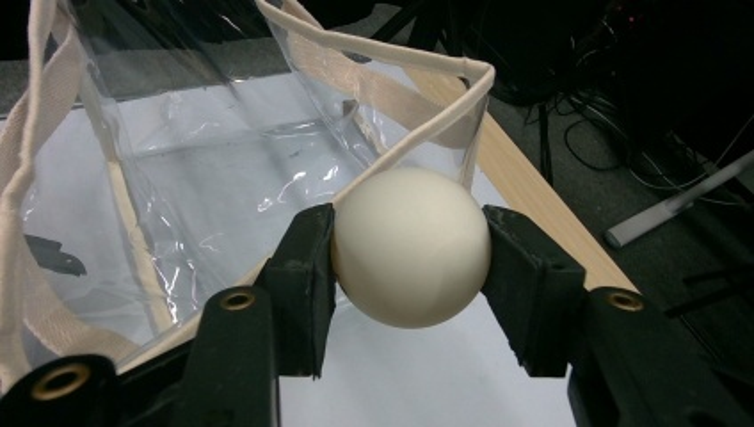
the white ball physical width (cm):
3.6
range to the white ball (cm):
8.1
